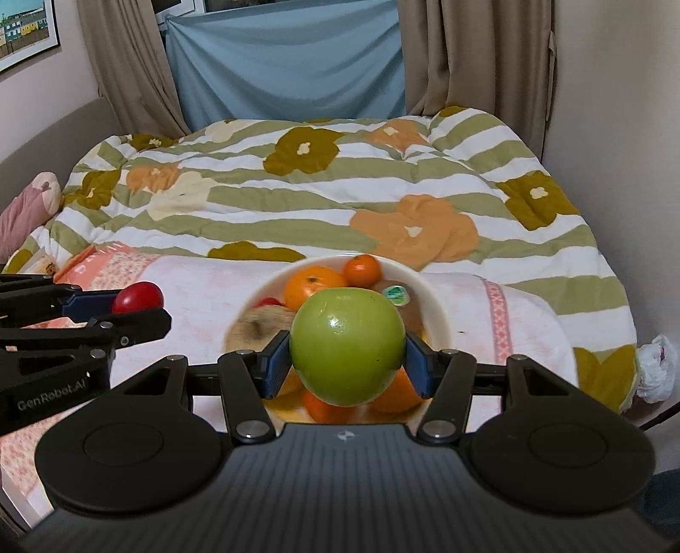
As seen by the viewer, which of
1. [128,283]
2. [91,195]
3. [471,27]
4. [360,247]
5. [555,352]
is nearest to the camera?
[555,352]

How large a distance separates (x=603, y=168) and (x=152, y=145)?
1.874m

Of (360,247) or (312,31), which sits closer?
(360,247)

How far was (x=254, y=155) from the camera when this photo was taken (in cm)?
100.2

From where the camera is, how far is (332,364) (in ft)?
0.376

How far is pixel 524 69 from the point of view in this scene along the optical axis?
0.966m

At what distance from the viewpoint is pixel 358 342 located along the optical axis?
0.376ft

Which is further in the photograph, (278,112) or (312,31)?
(278,112)

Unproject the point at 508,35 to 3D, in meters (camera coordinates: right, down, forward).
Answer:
(0.641, -0.878, 0.870)

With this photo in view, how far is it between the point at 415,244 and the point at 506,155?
0.491m

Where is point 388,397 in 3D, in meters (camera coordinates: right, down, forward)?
(0.032, 0.098, 0.212)

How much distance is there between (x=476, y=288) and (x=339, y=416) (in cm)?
20.2

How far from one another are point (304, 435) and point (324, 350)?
6.0 centimetres

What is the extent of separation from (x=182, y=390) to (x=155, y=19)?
172.2 cm

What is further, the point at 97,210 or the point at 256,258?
the point at 97,210

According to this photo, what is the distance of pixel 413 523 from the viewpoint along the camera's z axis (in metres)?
0.034

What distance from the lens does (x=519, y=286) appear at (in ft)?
1.718

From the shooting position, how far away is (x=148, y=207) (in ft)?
2.862

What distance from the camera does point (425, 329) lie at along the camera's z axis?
27.9cm

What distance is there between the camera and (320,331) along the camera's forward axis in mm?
118

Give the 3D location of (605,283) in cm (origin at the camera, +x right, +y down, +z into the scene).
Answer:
(50.8, 4.2, 45.9)

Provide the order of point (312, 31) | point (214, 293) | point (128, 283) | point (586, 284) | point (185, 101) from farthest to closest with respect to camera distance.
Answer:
point (185, 101) > point (312, 31) > point (586, 284) > point (128, 283) > point (214, 293)

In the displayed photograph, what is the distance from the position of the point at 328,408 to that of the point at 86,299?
0.584 ft
